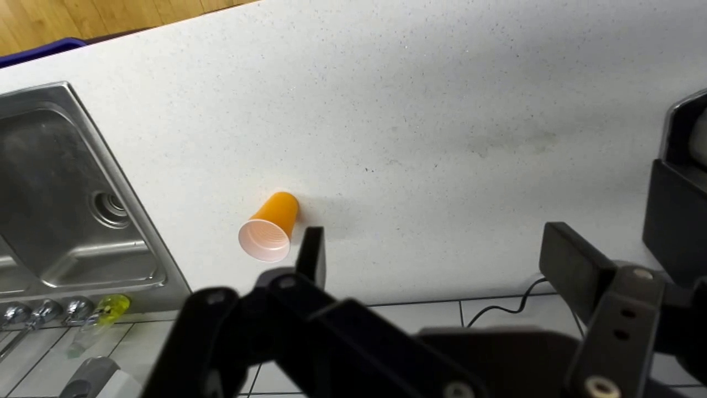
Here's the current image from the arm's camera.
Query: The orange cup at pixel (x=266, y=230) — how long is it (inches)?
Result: 4.7 in.
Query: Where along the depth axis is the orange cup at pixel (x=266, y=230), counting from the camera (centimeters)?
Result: 71.7 cm.
